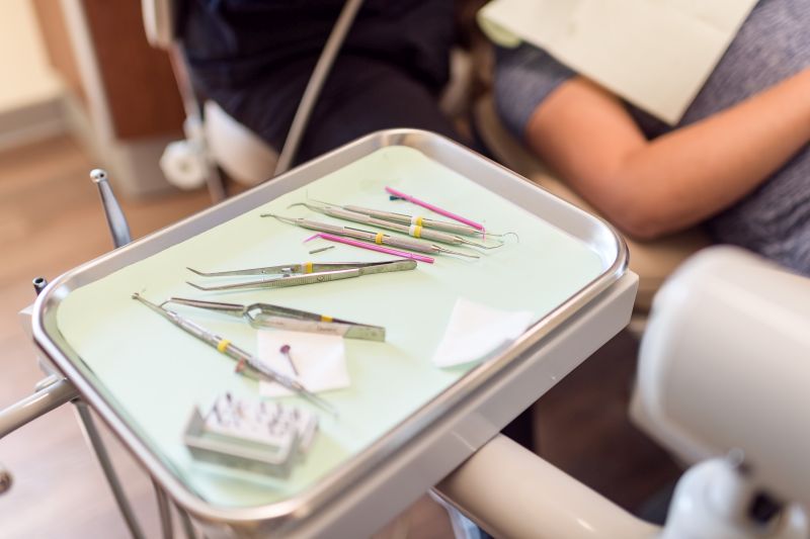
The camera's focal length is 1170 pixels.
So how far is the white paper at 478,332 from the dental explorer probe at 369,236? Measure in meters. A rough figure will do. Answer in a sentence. The straight-line distance between the white paper at 478,332 and the dental explorer probe at 369,236 is 0.12 m.
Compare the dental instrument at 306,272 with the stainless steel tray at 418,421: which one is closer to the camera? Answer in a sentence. Of the two, the dental instrument at 306,272 and the stainless steel tray at 418,421, the one nearest the camera is the stainless steel tray.
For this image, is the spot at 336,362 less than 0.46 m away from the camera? No
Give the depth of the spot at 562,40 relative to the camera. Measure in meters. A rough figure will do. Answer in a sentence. From the lens, the spot at 562,40 is about 1.08 m away.
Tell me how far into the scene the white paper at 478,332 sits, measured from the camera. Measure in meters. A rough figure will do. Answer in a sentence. The range from the camera to the white paper at 478,332 is 0.70 m.
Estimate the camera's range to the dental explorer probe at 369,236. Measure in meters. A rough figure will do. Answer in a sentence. From where the picture was taken, the dental explorer probe at 369,236 is about 0.78 m away.
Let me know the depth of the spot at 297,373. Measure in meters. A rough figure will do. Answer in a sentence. The depth at the spot at 297,373 is 0.68 m.
